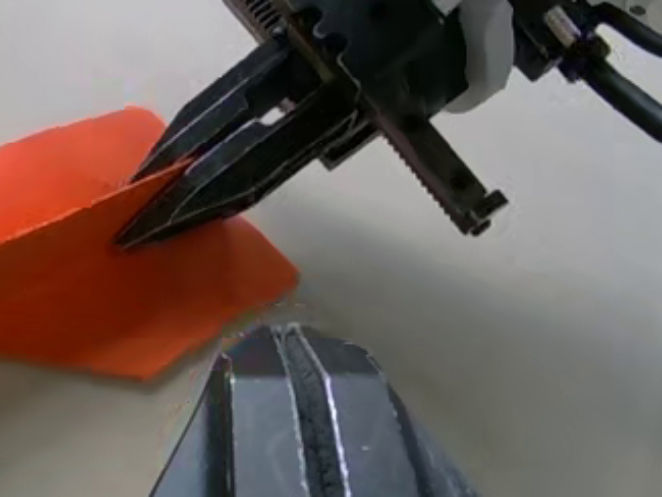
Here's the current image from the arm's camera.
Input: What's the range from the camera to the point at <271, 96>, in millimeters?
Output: Maybe 232 millimeters.
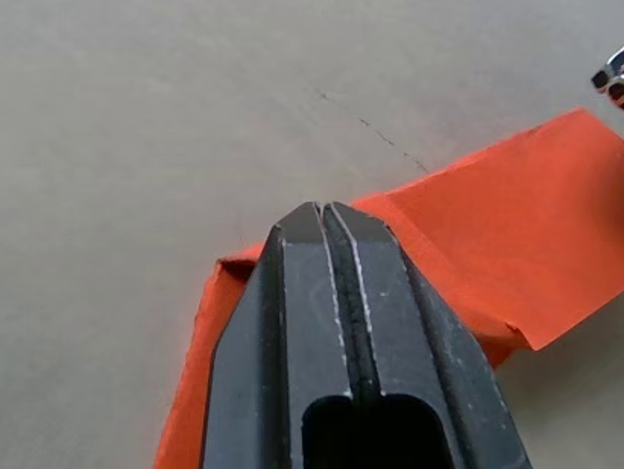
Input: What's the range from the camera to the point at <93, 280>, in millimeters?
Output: Maybe 88 millimeters.
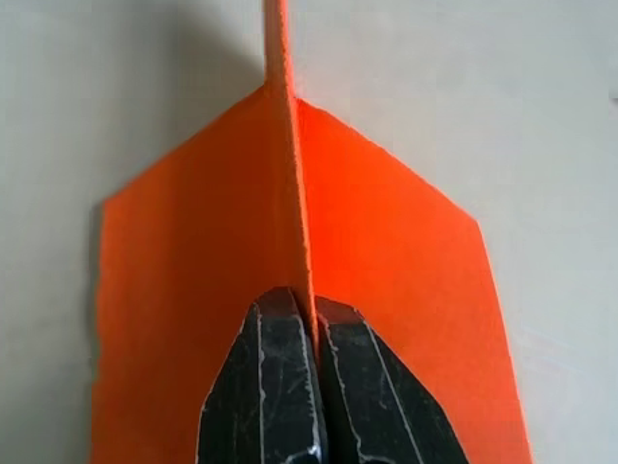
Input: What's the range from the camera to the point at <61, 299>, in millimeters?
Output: Maybe 104 millimeters.
